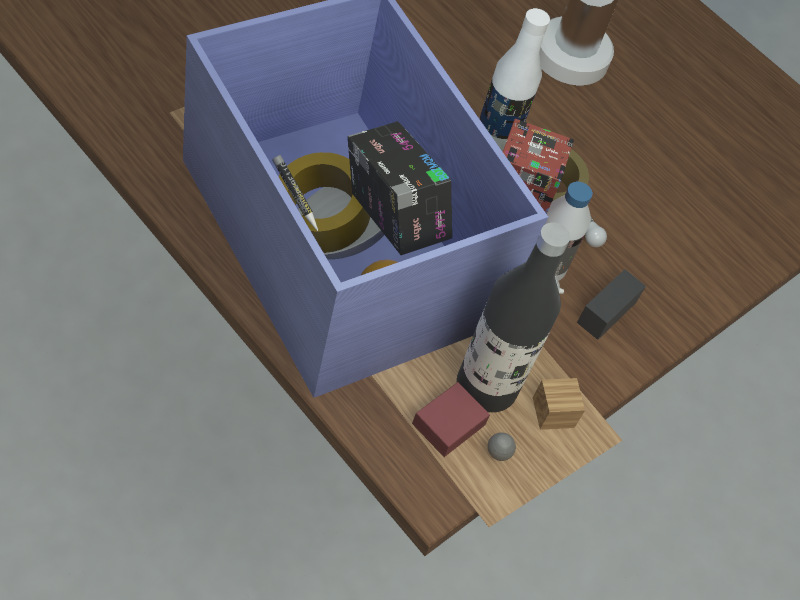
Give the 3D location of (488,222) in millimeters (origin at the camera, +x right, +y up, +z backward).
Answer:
(104, 91, -1437)

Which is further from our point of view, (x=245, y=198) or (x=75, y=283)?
(x=75, y=283)

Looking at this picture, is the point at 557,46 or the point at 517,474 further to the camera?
the point at 557,46

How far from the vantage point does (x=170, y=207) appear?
1.527m

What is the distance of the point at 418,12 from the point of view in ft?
5.901

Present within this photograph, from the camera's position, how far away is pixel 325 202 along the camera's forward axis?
151.1 cm

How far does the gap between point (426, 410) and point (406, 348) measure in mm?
80

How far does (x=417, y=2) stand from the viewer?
1810 millimetres

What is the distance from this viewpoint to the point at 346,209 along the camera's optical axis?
1404mm

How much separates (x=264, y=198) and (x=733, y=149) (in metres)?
0.758

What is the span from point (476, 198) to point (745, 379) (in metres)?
1.334

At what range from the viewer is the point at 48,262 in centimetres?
245.2

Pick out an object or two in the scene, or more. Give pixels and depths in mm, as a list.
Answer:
- ball (501, 446): 1381 mm
- bulb (595, 235): 1584 mm

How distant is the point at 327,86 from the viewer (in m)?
1.583

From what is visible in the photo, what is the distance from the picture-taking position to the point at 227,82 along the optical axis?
1.479 metres

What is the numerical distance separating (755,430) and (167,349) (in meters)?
1.204

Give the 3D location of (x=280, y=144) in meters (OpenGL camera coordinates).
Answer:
(-0.157, 0.205, -1.610)

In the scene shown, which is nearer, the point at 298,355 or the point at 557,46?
the point at 298,355
